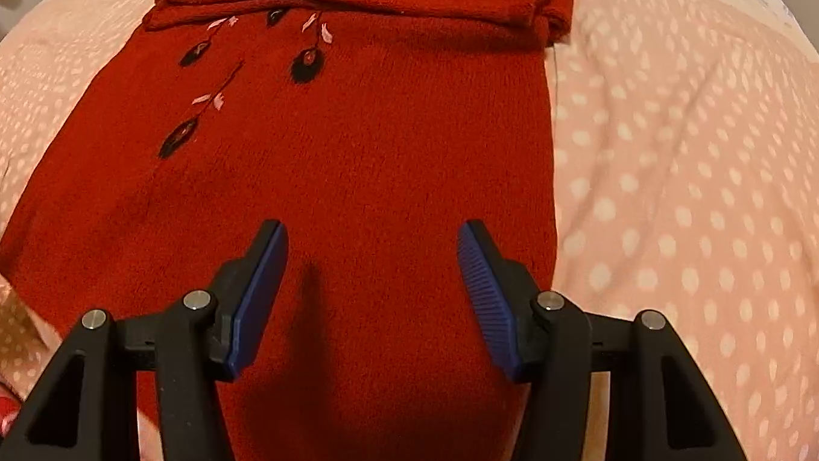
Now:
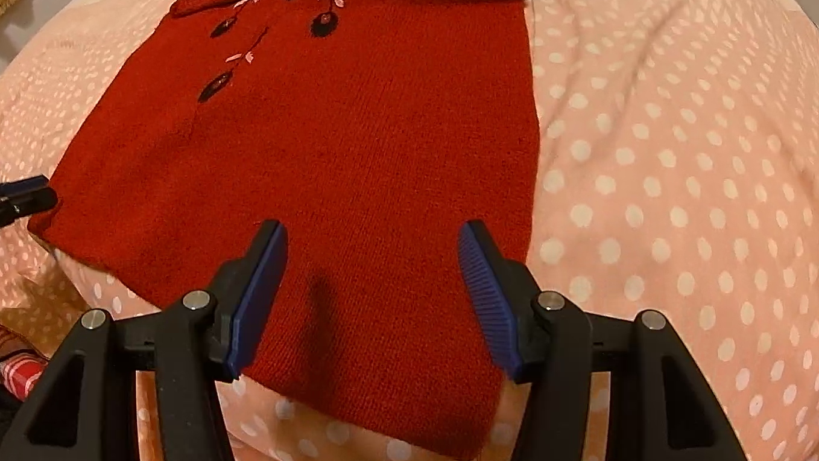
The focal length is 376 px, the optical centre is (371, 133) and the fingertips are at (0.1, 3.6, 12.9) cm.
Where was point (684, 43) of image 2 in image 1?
[718, 118]
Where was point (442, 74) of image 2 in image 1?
[445, 156]
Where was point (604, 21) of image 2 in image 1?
[635, 86]
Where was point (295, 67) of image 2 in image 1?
[271, 124]
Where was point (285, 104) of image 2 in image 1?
[257, 181]
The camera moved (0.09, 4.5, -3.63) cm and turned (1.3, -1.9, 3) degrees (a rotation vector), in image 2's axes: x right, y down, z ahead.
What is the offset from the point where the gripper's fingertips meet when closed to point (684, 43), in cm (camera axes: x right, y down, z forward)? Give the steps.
Same point in image 1: (718, 118)
Lens distortion: too large to triangulate
Depth by eye: about 18.8 cm
Right of the camera: about 22.0 cm
Down from the camera: about -6.4 cm
From the fingertips = (right, down, depth) - fingertips = (22.0, -6.4, 18.8) - (0.1, 3.6, 12.9) = (21.9, -10.0, 5.9) cm
Between the fingers? no
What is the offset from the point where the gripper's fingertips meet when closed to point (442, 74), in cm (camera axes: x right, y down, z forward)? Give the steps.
Same point in image 1: (445, 156)
Lens distortion: small
With the camera's turn undone = (445, 156) rotated by (-1.3, 1.9, -3) degrees = (460, 160)
Parallax in y = 160 - 74 = 86 px
Pixels from centre = 160 - 133 = 27 px
Depth = (focal length * move down - pixels from centre * move ahead) / parallax = (376 * 4.5 - 27 * (-3.63)) / 86 = (1692 - (-98.01)) / 86 = 1790.01 / 86 = 20.8 cm
Right of the camera: about 4.1 cm
Down from the camera: about -3.4 cm
From the fingertips = (right, down, depth) - fingertips = (4.1, -3.4, 20.8) - (0.1, 3.6, 12.9) = (4.0, -7.0, 7.9) cm
Between the fingers? no
